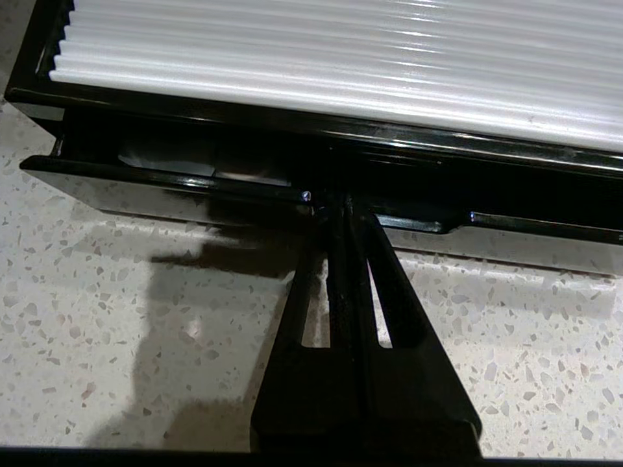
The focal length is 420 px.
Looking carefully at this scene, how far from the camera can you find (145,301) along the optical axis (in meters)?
0.165

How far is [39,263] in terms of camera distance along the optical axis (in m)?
0.168

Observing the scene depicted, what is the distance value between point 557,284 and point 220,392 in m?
0.139

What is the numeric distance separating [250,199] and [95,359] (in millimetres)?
95

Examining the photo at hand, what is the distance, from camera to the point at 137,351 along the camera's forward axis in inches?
6.31

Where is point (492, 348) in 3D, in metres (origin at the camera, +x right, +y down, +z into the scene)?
(0.070, 0.044, 0.162)

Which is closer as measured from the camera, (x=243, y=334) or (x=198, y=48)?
(x=198, y=48)

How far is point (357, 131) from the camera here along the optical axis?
0.366 feet

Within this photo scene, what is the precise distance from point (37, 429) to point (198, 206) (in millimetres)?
106

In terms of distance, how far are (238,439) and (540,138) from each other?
0.454ft

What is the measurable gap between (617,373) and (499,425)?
0.051m

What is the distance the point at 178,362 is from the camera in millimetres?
160

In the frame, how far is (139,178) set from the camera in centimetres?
11.6

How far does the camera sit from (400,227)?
130 millimetres

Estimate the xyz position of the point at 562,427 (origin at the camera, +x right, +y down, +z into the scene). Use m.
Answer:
(0.093, 0.072, 0.156)

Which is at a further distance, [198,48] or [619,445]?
[619,445]

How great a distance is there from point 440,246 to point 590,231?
43 mm

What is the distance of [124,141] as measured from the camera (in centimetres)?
12.6

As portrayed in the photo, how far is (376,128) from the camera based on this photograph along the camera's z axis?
0.367 feet

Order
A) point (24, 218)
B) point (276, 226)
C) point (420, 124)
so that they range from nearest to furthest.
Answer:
point (420, 124) < point (276, 226) < point (24, 218)

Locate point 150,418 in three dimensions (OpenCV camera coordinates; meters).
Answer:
(-0.060, 0.068, 0.155)

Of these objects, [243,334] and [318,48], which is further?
[243,334]

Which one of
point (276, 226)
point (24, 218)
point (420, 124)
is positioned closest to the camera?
point (420, 124)
